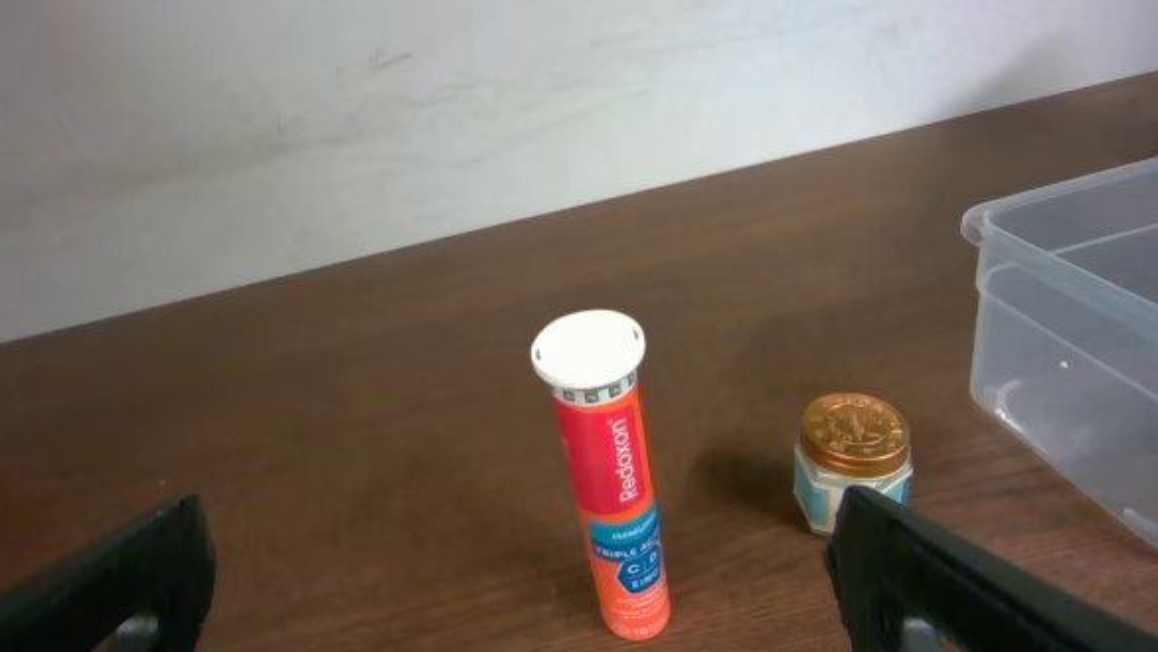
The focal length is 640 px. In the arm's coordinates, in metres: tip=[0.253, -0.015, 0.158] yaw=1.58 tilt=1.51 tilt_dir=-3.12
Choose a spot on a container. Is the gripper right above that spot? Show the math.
Container: pixel (1064, 378)
Spot straight below the gripper: below the picture
Gap right in the picture ≈ 0.194 m
Gap up in the picture ≈ 0.139 m
Picture right, in the arm's axes = (cos(yaw), sin(yaw)) = (cos(1.58), sin(1.58)) = (-0.009, 1.000)
Picture up, in the arm's axes = (-sin(yaw), cos(yaw)) = (-1.000, -0.009)
Move = gap right × picture right + gap up × picture up = 0.194 × (-0.009, 1.000) + 0.139 × (-1.000, -0.009) = (-0.141, 0.193) m
Target = tip + move = (0.253, -0.015) + (-0.141, 0.193) = (0.112, 0.178) m
Distance to move = √((-0.141)² + 0.193²) = 0.239 m
Lined up (within 0.02 m)? 0.239 ≥ 0.02, so no
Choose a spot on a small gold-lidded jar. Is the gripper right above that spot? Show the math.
Small gold-lidded jar: pixel (852, 451)
Spot straight below the gripper: below the picture
Gap right in the picture ≈ 0.101 m
Gap up in the picture ≈ 0.114 m
Picture right, in the arm's axes = (cos(yaw), sin(yaw)) = (cos(1.58), sin(1.58)) = (-0.009, 1.000)
Picture up, in the arm's axes = (-sin(yaw), cos(yaw)) = (-1.000, -0.009)
Move = gap right × picture right + gap up × picture up = 0.101 × (-0.009, 1.000) + 0.114 × (-1.000, -0.009) = (-0.115, 0.100) m
Target = tip + move = (0.253, -0.015) + (-0.115, 0.100) = (0.138, 0.085) m
Distance to move = √((-0.115)² + 0.100²) = 0.152 m
Lined up (within 0.02 m)? 0.152 ≥ 0.02, so no
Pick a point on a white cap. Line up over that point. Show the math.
White cap: pixel (589, 346)
Spot straight below the gripper: below the picture
Gap right in the picture ≈ 0.013 m
Gap up in the picture ≈ 0.084 m
Picture right, in the arm's axes = (cos(yaw), sin(yaw)) = (cos(1.58), sin(1.58)) = (-0.009, 1.000)
Picture up, in the arm's axes = (-sin(yaw), cos(yaw)) = (-1.000, -0.009)
Move = gap right × picture right + gap up × picture up = 0.013 × (-0.009, 1.000) + 0.084 × (-1.000, -0.009) = (-0.084, 0.012) m
Target = tip + move = (0.253, -0.015) + (-0.084, 0.012) = (0.169, -0.003) m
Distance to move = √((-0.084)² + 0.012²) = 0.085 m
Lined up to begin with (within 0.02 m)? 0.085 ≥ 0.02, so no
